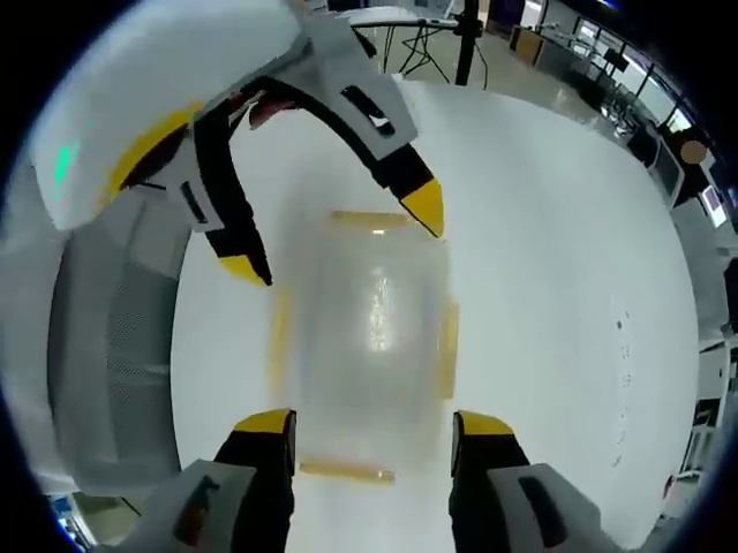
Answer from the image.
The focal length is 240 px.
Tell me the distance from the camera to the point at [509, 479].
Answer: about 47 mm
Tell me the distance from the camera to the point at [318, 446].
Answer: about 186 mm
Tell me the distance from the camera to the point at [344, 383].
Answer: about 201 mm
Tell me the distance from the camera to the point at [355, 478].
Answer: about 175 mm
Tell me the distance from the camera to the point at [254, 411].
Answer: about 197 mm
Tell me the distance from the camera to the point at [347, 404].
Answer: about 196 mm
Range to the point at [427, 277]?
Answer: about 223 mm
